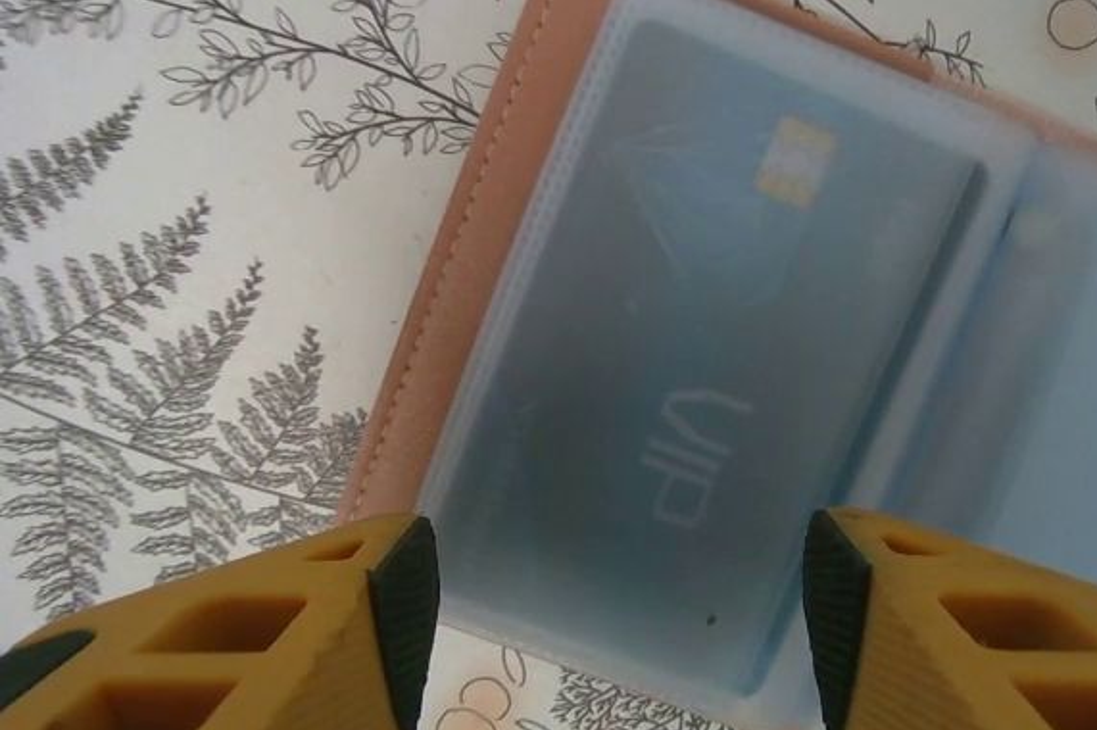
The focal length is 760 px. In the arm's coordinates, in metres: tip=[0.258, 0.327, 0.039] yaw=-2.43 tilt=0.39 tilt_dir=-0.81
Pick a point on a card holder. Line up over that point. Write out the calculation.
Card holder: pixel (446, 294)
Spot straight below the gripper: (623, 496)
Error right in the image ~ -0.026 m
Error up in the image ~ 0.029 m
Image right, in the arm's axes = (cos(yaw), sin(yaw)) = (cos(-2.43), sin(-2.43)) = (-0.757, -0.653)
Image up, in the arm's axes = (-sin(yaw), cos(yaw)) = (0.653, -0.757)
Move = error right * image right + error up * image up = -0.026 * (-0.757, -0.653) + 0.029 * (0.653, -0.757) = (0.039, -0.005) m
Target = tip + move = (0.258, 0.327) + (0.039, -0.005) = (0.297, 0.322) m
Distance to move = sqrt(0.039**2 + (-0.005)**2) = 0.039 m
Lined up to begin with (within 0.02 m)? 0.039 >= 0.02, so no
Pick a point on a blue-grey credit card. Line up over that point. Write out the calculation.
Blue-grey credit card: pixel (732, 371)
Spot straight below the gripper: (623, 496)
Error right in the image ~ 0.016 m
Error up in the image ~ 0.018 m
Image right, in the arm's axes = (cos(yaw), sin(yaw)) = (cos(-2.43), sin(-2.43)) = (-0.757, -0.653)
Image up, in the arm's axes = (-sin(yaw), cos(yaw)) = (0.653, -0.757)
Move = error right * image right + error up * image up = 0.016 * (-0.757, -0.653) + 0.018 * (0.653, -0.757) = (0.000, -0.024) m
Target = tip + move = (0.258, 0.327) + (0.000, -0.024) = (0.258, 0.303) m
Distance to move = sqrt(0.000**2 + (-0.024)**2) = 0.024 m
Lined up to begin with (within 0.02 m)? 0.024 >= 0.02, so no
